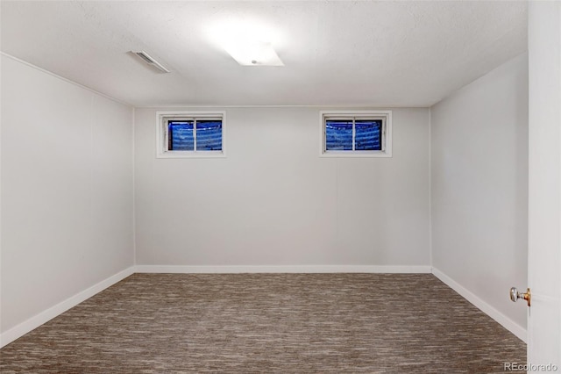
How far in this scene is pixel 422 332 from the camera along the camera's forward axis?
96.3 inches

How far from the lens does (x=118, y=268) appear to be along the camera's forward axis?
12.4ft

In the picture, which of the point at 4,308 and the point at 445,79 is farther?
the point at 445,79

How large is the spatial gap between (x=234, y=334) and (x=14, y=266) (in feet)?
6.21

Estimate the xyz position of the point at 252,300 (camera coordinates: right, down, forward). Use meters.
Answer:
(-0.32, 1.26, 3.15)

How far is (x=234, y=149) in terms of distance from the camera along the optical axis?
161 inches

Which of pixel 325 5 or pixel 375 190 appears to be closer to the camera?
pixel 325 5

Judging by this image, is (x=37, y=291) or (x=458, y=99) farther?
(x=458, y=99)

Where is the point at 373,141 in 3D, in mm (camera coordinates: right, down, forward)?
(1374, -665, 4188)

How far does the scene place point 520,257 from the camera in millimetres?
2316

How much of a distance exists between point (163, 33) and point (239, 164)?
7.48 ft

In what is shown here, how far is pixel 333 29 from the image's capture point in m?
1.89

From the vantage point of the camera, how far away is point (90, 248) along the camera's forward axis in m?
3.24

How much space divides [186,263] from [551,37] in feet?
13.9

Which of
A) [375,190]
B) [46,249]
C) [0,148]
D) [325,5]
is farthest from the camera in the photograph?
[375,190]

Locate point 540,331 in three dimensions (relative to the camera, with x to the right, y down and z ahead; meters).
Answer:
(0.89, 0.49, 0.97)

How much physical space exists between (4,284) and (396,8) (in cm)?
344

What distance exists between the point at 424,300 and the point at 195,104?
3.73m

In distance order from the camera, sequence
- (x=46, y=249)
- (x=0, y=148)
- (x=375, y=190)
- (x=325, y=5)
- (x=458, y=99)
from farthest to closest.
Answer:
(x=375, y=190), (x=458, y=99), (x=46, y=249), (x=0, y=148), (x=325, y=5)

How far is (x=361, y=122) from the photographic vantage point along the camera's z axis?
4207 millimetres

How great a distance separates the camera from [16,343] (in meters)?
2.29

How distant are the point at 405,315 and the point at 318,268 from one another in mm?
1485

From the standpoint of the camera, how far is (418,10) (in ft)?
5.49
